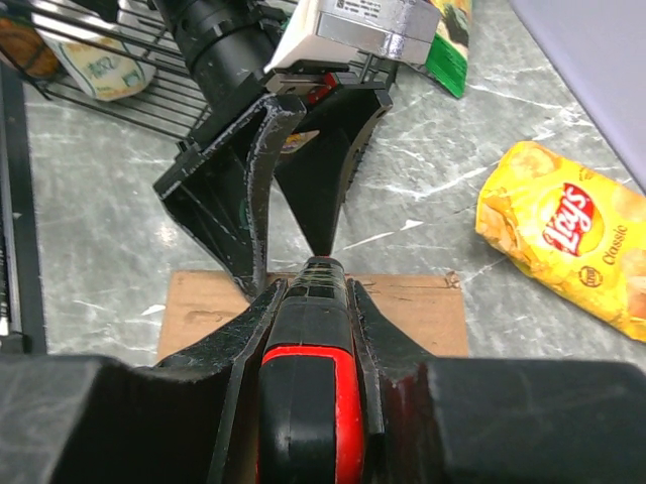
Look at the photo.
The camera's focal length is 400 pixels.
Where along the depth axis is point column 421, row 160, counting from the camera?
49.7 centimetres.
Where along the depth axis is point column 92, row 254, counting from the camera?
45.0 centimetres.
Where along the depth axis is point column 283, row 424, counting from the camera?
6.7 centimetres.
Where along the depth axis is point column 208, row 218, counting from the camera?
22.5 centimetres.
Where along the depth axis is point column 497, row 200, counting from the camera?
45.0 centimetres.
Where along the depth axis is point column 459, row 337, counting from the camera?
23.7 centimetres.
